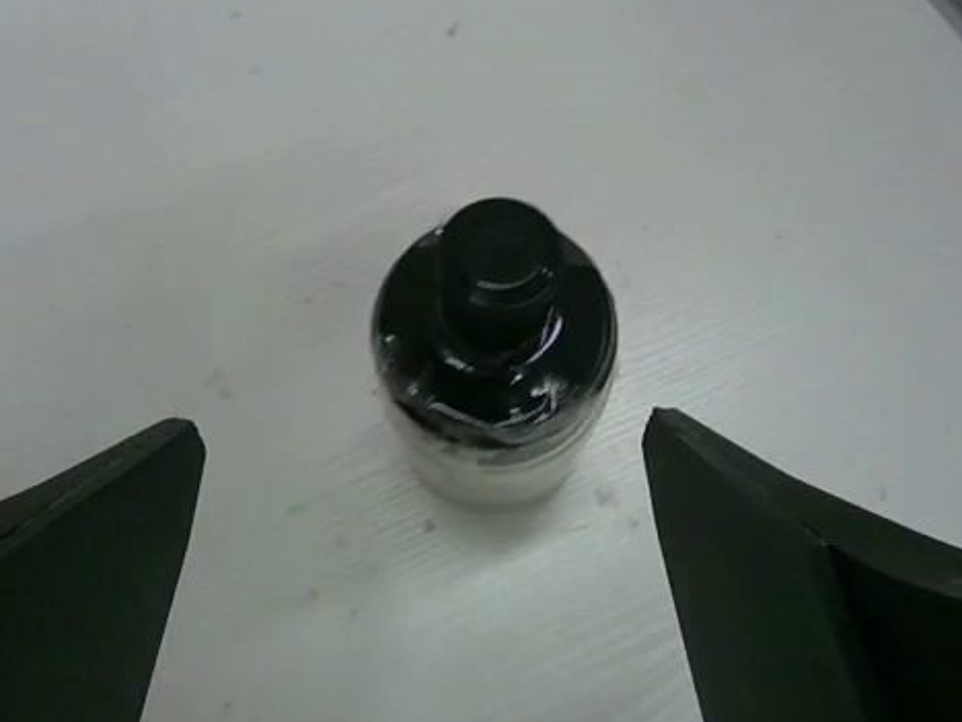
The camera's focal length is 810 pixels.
<question>how far away is the black-capped jar from the camera in this shot
(Unit: centimeters) Tell me briefly.</question>
<answer>In camera coordinates, the black-capped jar has a depth of 16.0cm.</answer>
<question>Measure the width of the black cap from the image. (Unit: centimeters) Tell me briefly.</question>
<answer>The black cap is roughly 2.3cm across.</answer>
